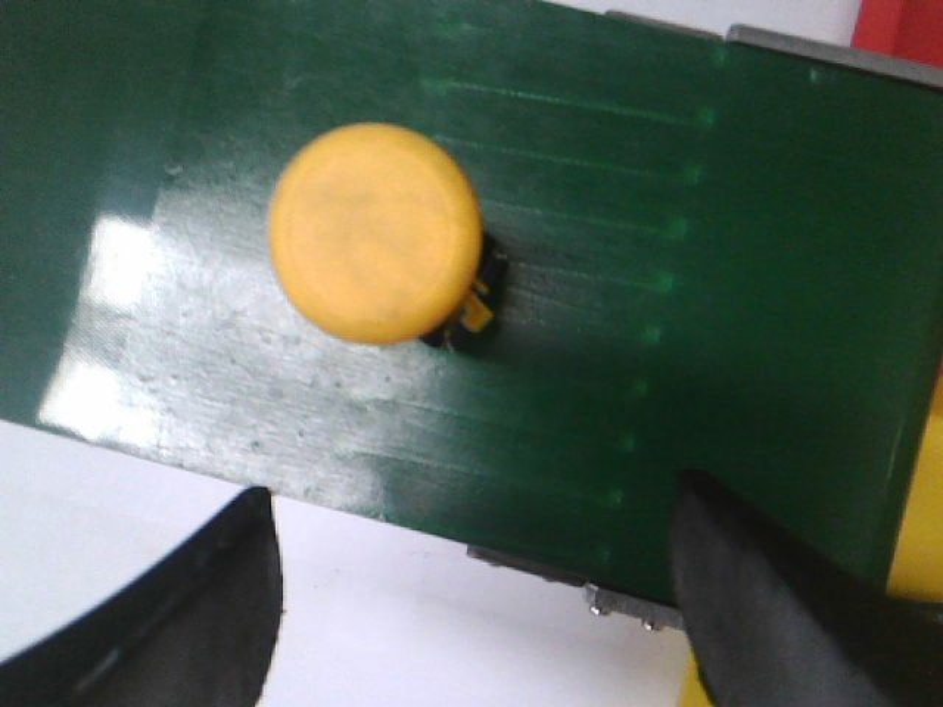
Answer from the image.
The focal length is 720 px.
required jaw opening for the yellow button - 4 cm
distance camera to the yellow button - 13 cm
